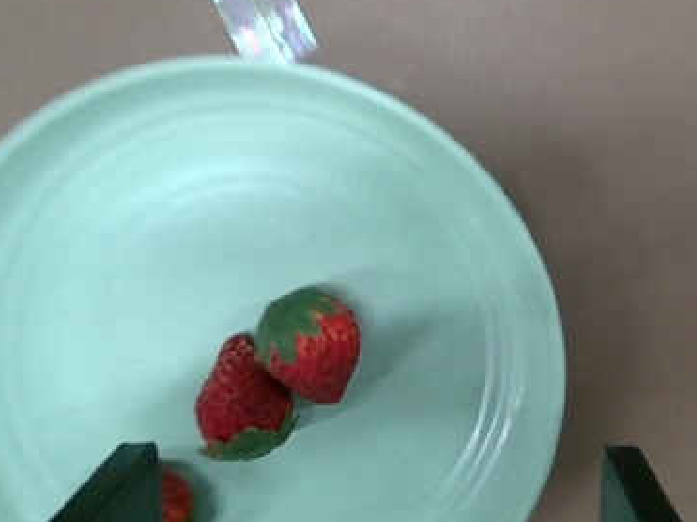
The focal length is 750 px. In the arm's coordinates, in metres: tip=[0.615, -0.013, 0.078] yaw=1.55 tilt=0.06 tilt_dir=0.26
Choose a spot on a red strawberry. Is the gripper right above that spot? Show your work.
Red strawberry: at (305, 330)
Spot straight below the gripper: (394, 333)
Offset right in the image ≈ -0.026 m
Offset up in the image ≈ 0.007 m
Image right, in the arm's axes = (cos(yaw), sin(yaw)) = (cos(1.55), sin(1.55)) = (0.021, 1.000)
Image up, in the arm's axes = (-sin(yaw), cos(yaw)) = (-1.000, 0.021)
Move = offset right × image right + offset up × image up = -0.026 × (0.021, 1.000) + 0.007 × (-1.000, 0.021) = (-0.008, -0.026) m
Target = tip + move = (0.615, -0.013) + (-0.008, -0.026) = (0.607, -0.039) m
Distance to move = √((-0.008)² + (-0.026)²) = 0.027 m
Lined up (within 0.02 m)? 0.027 ≥ 0.02, so no
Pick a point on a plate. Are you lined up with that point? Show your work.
Plate: at (126, 234)
Spot straight below the gripper: (394, 333)
Offset right in the image ≈ -0.086 m
Offset up in the image ≈ 0.035 m
Image right, in the arm's axes = (cos(yaw), sin(yaw)) = (cos(1.55), sin(1.55)) = (0.021, 1.000)
Image up, in the arm's axes = (-sin(yaw), cos(yaw)) = (-1.000, 0.021)
Move = offset right × image right + offset up × image up = -0.086 × (0.021, 1.000) + 0.035 × (-1.000, 0.021) = (-0.037, -0.085) m
Target = tip + move = (0.615, -0.013) + (-0.037, -0.085) = (0.578, -0.098) m
Distance to move = √((-0.037)² + (-0.085)²) = 0.093 m
Lined up (within 0.02 m)? 0.093 ≥ 0.02, so no
